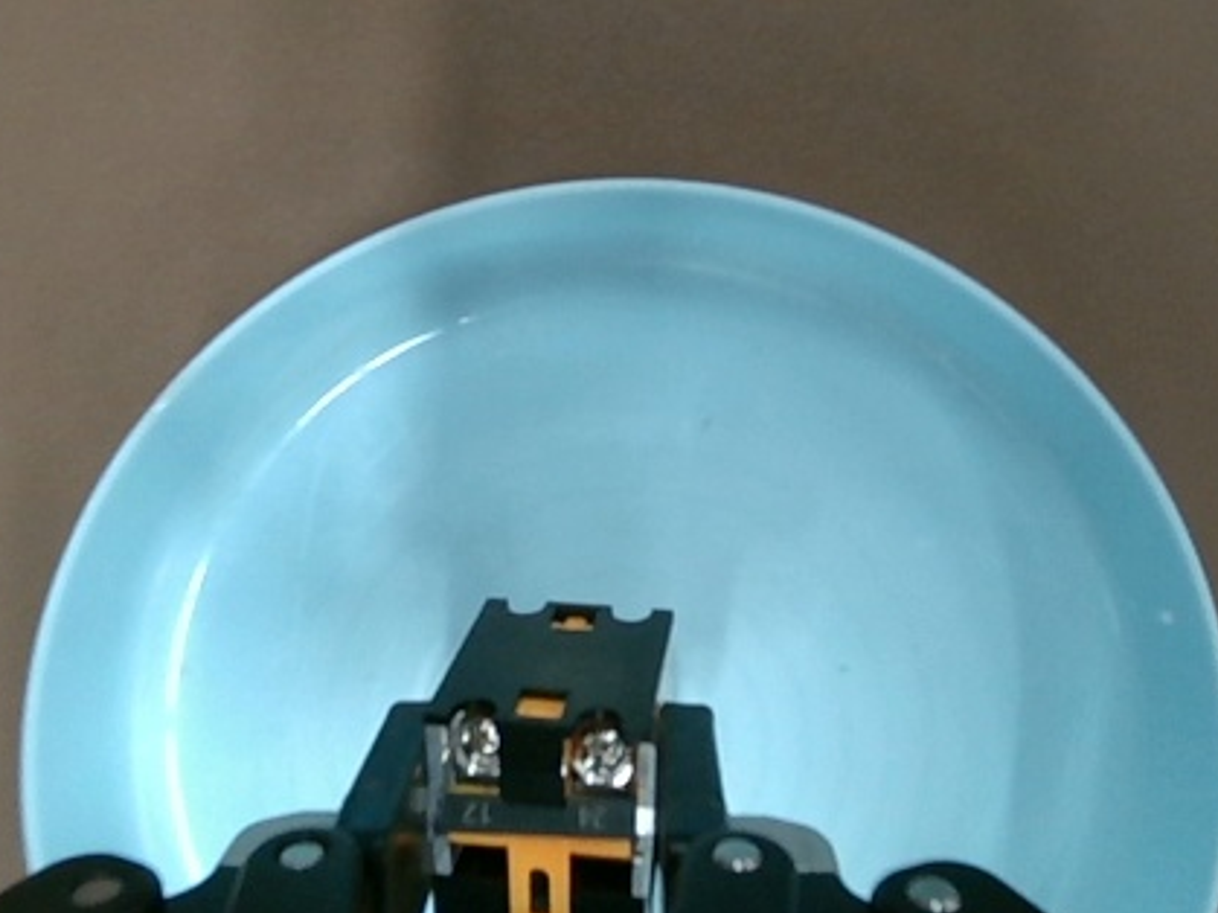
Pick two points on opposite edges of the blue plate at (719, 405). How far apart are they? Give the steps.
True size ≈ 17.2 cm
Edge pixels: (91, 497), (1217, 625)
Size in the image = √((1217 − 91)² + (625 − 497)²) = 1133 px
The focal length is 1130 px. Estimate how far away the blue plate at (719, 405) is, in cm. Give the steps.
Distance = focal length × true size ÷ size in the image = 1130 × 17.2 ÷ 1133 = 17.2 cm
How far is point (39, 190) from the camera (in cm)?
18.4
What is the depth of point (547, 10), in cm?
18.3
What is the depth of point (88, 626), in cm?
17.5
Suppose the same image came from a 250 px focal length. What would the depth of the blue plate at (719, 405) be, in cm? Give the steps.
Distance = focal length × true size ÷ size in the image = 250 × 17.2 ÷ 1133 = 3.8 cm
